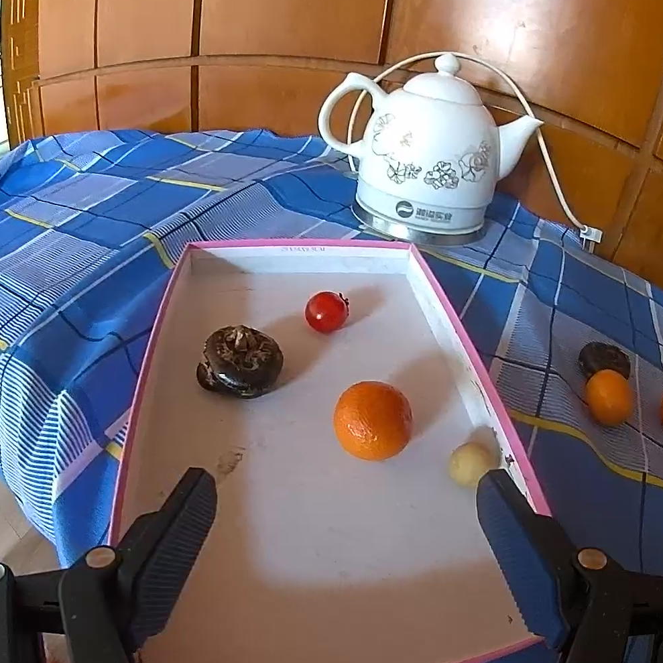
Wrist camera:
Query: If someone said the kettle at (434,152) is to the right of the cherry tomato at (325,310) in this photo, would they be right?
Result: yes
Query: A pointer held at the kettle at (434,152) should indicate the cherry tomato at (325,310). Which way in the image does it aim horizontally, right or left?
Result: left
